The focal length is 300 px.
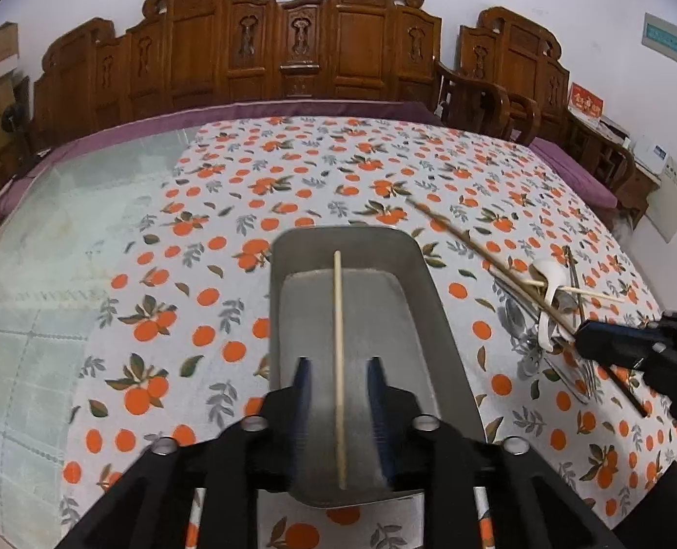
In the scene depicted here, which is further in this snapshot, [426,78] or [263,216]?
[426,78]

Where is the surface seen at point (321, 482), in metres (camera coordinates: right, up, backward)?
(-0.012, -0.137, -0.163)

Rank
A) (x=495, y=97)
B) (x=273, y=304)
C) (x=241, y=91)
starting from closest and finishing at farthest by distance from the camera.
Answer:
(x=273, y=304) → (x=495, y=97) → (x=241, y=91)

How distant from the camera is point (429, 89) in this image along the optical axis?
109.7cm

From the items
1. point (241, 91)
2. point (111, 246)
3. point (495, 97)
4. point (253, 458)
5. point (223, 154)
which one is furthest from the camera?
point (241, 91)

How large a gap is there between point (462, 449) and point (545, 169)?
0.774 meters

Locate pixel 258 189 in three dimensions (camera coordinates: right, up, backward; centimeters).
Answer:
(-10.8, 11.6, -38.5)

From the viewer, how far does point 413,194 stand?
403mm

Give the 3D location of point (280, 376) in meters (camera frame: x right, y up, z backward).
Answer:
(-0.044, -0.076, -0.213)

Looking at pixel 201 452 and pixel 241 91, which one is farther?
pixel 241 91

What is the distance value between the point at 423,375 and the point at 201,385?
6.92 inches

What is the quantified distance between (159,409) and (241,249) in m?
0.181

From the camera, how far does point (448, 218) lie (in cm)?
37.3

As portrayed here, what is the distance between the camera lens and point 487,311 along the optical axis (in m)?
0.273

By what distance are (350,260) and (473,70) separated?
136.1 cm

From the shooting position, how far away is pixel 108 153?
20.05 inches

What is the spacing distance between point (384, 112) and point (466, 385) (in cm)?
108.4

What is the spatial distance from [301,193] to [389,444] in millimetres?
353

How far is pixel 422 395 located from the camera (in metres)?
0.211

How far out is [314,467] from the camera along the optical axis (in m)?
0.169

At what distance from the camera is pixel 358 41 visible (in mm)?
970

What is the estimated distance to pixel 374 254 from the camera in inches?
10.98

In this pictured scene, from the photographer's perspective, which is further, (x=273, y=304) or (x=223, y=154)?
(x=223, y=154)
